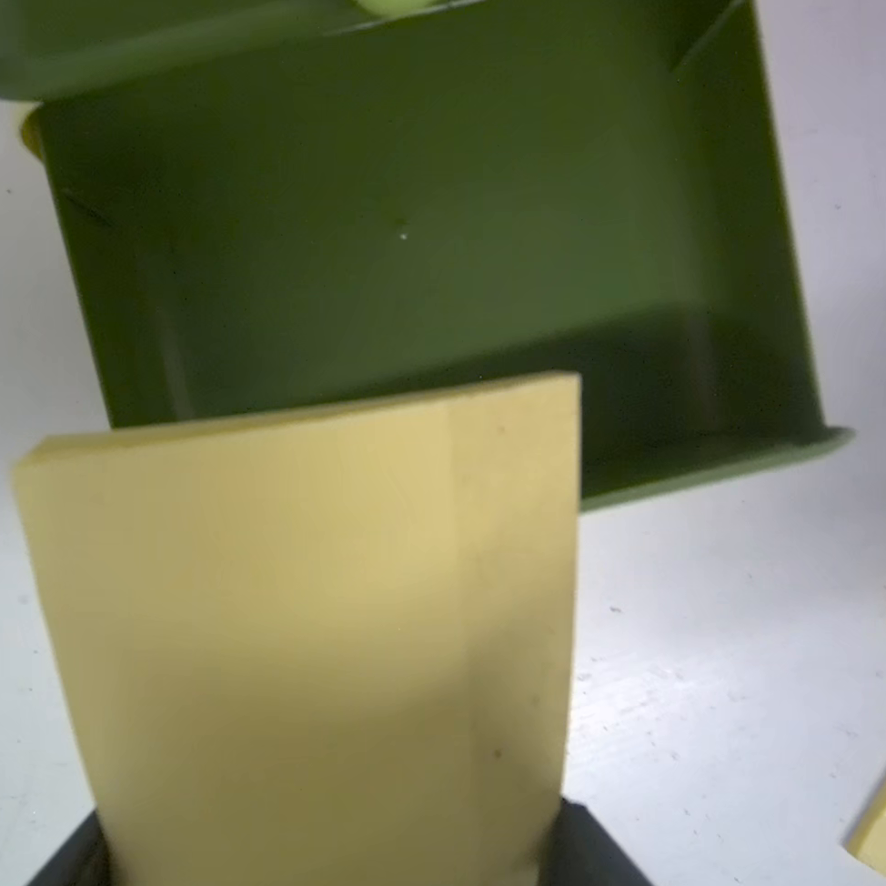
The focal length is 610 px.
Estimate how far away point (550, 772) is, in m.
0.083
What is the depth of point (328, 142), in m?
0.213
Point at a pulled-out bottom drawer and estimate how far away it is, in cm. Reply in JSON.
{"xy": [438, 261], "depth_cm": 21.4}
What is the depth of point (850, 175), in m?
0.212
